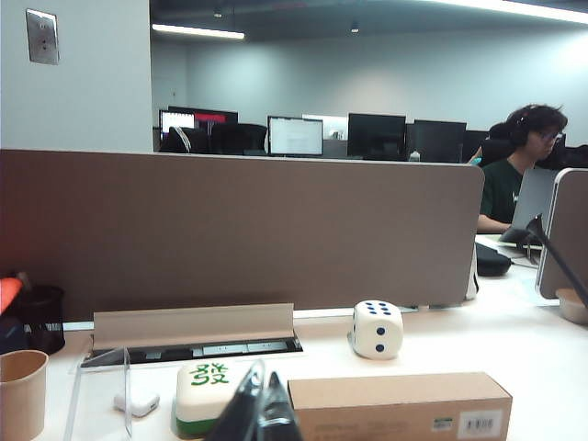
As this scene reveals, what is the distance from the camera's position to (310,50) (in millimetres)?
5190

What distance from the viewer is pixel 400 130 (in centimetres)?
432.8

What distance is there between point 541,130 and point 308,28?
387.4cm

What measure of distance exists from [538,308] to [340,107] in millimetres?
4541

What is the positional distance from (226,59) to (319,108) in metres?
1.37

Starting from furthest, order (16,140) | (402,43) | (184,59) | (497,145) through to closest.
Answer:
(184,59) > (402,43) > (497,145) > (16,140)

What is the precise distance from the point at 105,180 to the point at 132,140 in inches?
67.59

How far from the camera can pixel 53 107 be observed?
200.3 centimetres

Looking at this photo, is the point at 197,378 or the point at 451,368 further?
the point at 451,368

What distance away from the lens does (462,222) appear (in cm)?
91.7

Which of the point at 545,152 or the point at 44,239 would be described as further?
the point at 545,152

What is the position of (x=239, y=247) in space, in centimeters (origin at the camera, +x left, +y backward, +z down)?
(12.2, -81.3, 5.1)

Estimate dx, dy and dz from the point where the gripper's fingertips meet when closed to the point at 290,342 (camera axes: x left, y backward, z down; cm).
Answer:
(1.2, -69.8, 19.1)

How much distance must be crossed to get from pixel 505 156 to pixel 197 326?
191.0 centimetres

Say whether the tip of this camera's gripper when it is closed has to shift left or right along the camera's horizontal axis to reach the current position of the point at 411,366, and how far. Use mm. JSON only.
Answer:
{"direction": "right", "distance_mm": 200}

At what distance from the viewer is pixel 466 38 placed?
4.78 metres

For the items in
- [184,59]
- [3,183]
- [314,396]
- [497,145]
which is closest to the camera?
[314,396]

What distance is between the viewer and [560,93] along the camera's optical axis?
15.048ft

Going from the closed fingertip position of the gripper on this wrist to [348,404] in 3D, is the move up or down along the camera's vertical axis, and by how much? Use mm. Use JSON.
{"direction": "down", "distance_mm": 187}

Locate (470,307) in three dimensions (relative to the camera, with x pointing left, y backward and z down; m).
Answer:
(-0.404, -1.002, 0.205)

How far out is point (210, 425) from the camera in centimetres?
53.5

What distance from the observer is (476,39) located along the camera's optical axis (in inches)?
187.09

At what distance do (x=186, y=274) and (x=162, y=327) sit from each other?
0.11 meters

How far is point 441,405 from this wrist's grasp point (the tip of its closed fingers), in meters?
0.51

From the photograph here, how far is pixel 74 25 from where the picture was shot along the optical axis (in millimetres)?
1992

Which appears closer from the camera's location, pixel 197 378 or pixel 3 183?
pixel 197 378

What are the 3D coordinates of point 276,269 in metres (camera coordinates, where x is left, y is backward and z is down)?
(0.052, -0.843, 0.097)
